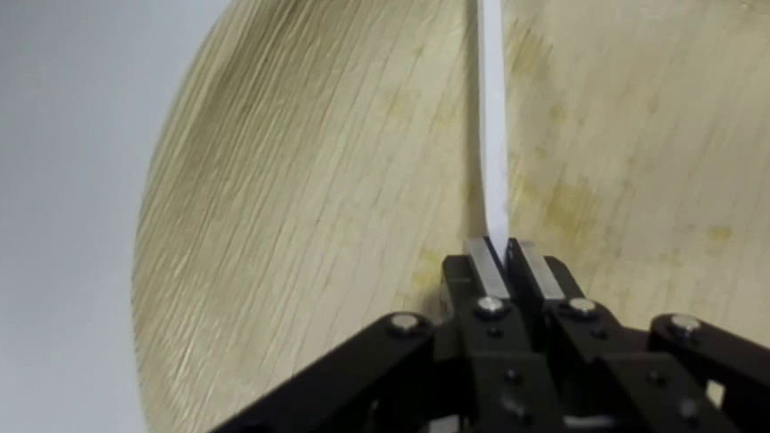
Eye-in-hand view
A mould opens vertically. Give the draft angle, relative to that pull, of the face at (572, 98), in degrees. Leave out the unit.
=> 87
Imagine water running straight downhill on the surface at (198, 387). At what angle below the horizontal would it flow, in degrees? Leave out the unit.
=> 22
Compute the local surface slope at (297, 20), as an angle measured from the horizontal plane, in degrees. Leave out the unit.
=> 33
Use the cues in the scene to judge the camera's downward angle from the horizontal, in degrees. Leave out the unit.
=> 87
